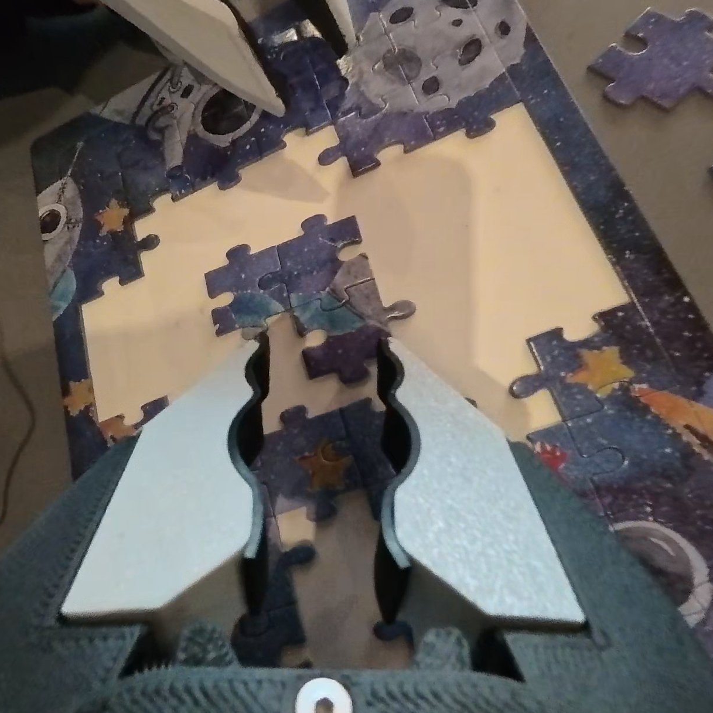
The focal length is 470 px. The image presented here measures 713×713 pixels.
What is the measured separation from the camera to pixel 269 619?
0.143 metres

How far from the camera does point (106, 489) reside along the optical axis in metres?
0.077

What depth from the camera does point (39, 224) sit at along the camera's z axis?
0.213m

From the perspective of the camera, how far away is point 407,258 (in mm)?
168

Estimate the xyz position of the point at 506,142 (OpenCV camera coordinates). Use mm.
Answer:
(51, -73, 172)

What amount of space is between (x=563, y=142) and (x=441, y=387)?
10.8 cm

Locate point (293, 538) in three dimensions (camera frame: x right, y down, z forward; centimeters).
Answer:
(-2.1, 6.0, 14.9)

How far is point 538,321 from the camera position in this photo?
0.153m

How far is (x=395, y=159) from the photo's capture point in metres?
0.180

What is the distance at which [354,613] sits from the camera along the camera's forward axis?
0.455ft

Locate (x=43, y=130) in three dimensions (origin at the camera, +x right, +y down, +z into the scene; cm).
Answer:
(-15.5, -11.0, 23.0)

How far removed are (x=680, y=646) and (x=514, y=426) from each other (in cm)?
8.6

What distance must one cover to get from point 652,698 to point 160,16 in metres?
0.180

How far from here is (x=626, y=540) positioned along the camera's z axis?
0.130 meters

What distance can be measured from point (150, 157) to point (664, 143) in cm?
19.4

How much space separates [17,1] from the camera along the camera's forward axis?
0.221m
